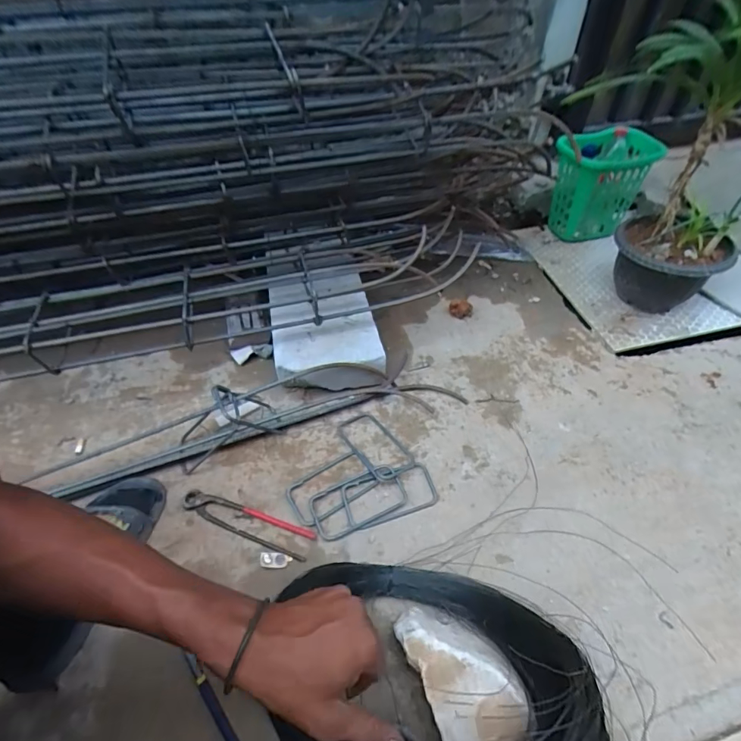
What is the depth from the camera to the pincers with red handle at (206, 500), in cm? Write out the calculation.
Edges: (183, 507), (305, 557)
Physical size across the view ≈ 19.9 cm
Size in pixels = √((305 − 183)² + (557 − 507)²) = 132 px
Focal length ≈ 420 px
Depth = focal length × physical size / size in pixels = 420 × 19.9 / 132 = 63.3 cm
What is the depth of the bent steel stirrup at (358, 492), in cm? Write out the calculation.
Edges: (312, 521), (431, 478)
Physical size across the view ≈ 19.8 cm
Size in pixels = √((431 − 312)² + (521 − 478)²) = 127 px
Depth = focal length × physical size / size in pixels = 420 × 19.8 / 127 = 65.5 cm
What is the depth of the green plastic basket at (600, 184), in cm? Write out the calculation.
Edges: (556, 152), (666, 152)
Physical size across the view ≈ 27.7 cm
Size in pixels = 666 − 556 = 110 px
Depth = focal length × physical size / size in pixels = 420 × 27.7 / 110 = 105.8 cm
